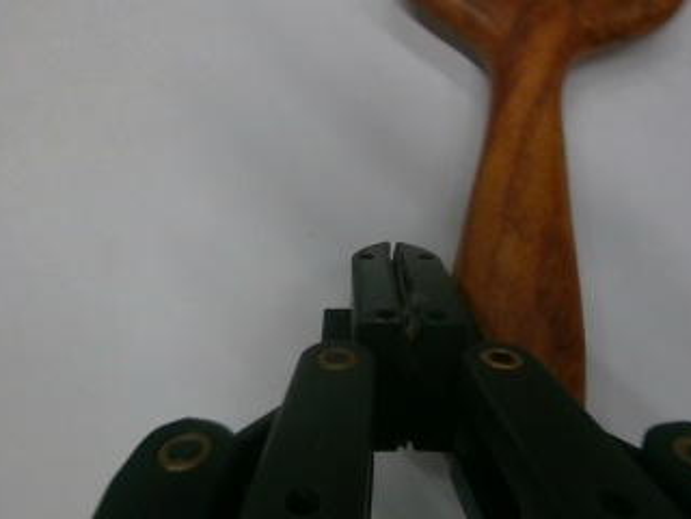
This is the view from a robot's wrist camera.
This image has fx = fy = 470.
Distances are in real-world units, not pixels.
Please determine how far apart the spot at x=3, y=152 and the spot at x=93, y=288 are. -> ~4.9 cm
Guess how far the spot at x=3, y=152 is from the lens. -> ~12.6 cm
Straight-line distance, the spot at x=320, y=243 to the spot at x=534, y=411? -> ~7.0 cm
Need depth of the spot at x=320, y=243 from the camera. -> ~11.9 cm
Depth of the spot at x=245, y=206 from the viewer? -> ~12.2 cm
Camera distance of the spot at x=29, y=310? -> ~11.4 cm
